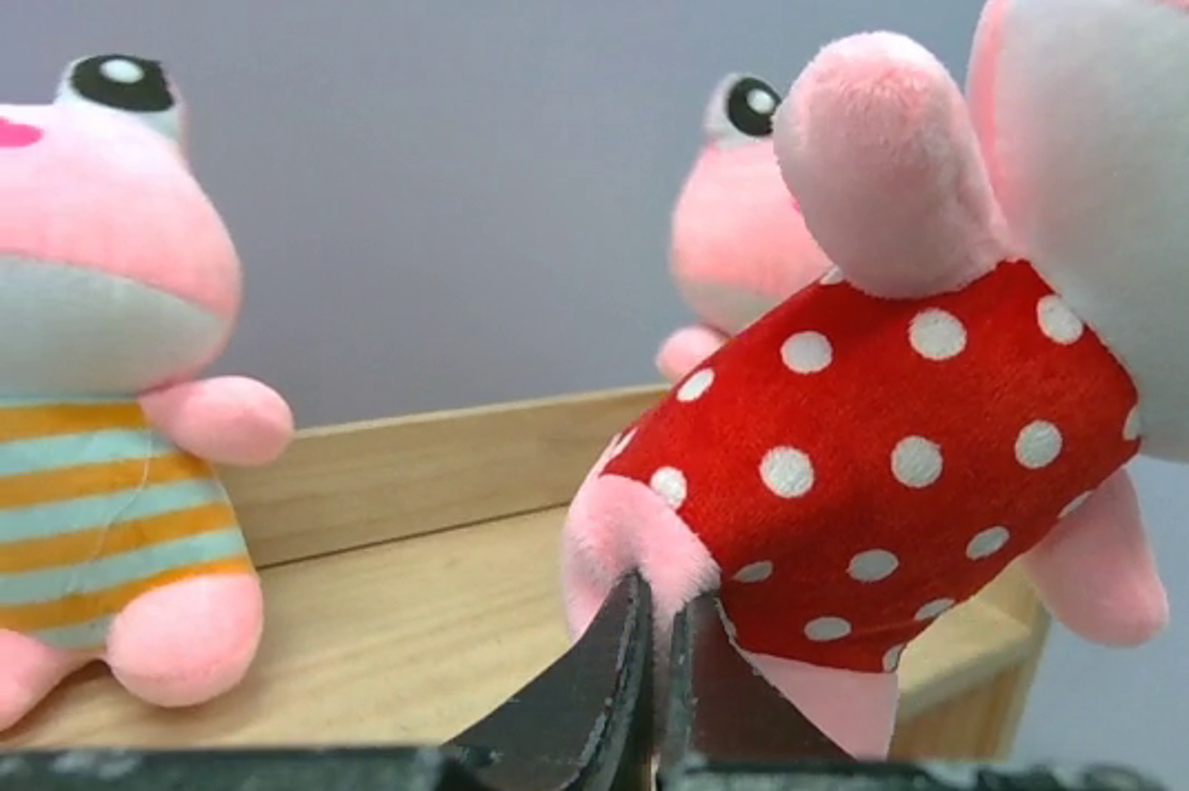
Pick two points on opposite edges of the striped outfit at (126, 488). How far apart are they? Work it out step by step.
True size ≈ 6.1 cm
Opposite edges: (126, 401), (126, 605)
Size in the image = 605 - 401 = 204 px
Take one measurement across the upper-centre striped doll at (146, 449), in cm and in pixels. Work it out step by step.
True size ≈ 20.1 cm
Opposite edges: (146, 61), (146, 698)
Size in the image = 698 - 61 = 637 px
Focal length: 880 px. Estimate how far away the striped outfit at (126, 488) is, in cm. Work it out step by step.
Depth = focal length × true size / size in the image = 880 × 6.1 / 204 = 26.3 cm
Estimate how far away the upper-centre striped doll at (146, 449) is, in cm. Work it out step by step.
Depth = focal length × true size / size in the image = 880 × 20.1 / 637 = 27.8 cm
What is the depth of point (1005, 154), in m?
0.139
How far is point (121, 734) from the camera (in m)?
0.262
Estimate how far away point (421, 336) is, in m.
0.495
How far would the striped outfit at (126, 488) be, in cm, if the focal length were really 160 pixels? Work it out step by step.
Depth = focal length × true size / size in the image = 160 × 6.1 / 204 = 4.8 cm
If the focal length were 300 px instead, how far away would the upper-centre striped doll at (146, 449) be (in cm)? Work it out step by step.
Depth = focal length × true size / size in the image = 300 × 20.1 / 637 = 9.5 cm
